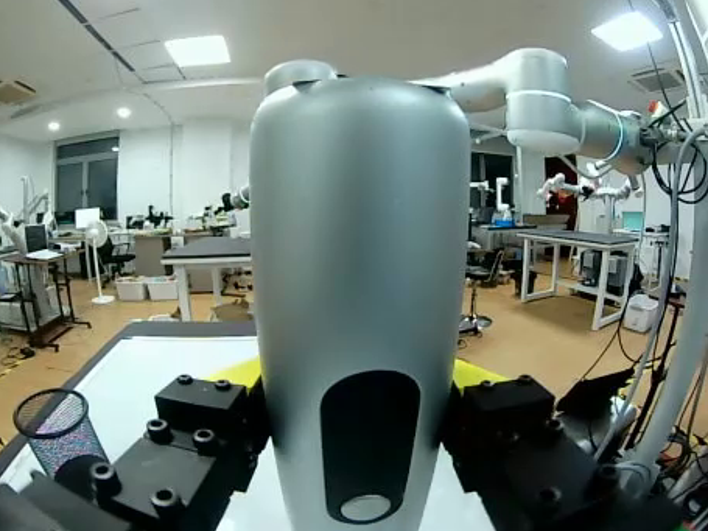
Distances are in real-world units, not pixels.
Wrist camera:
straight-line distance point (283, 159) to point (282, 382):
0.2 feet
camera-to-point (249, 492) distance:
0.8 feet
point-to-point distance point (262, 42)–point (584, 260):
13.8 feet
